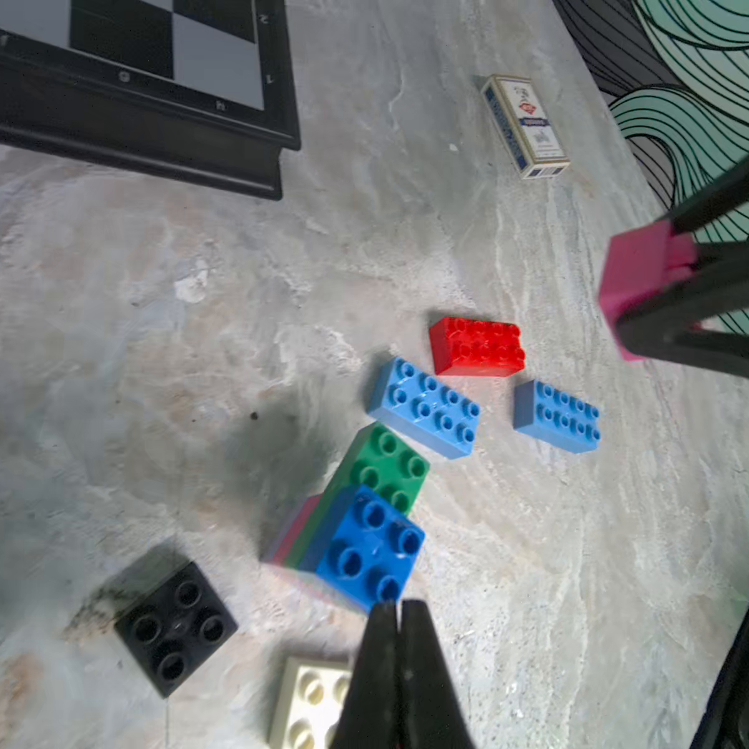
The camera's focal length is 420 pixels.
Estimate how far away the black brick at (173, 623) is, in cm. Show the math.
Physical size ≈ 3.2 cm
Endpoints: (150, 592), (203, 662)
Size in the image = sqrt((203 - 150)^2 + (662 - 592)^2) = 88 px
Distance = focal length * physical size / size in the image = 420 * 3.2 / 88 = 15.3 cm
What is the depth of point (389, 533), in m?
0.146
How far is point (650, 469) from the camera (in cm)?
36.4
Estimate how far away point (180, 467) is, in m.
0.190
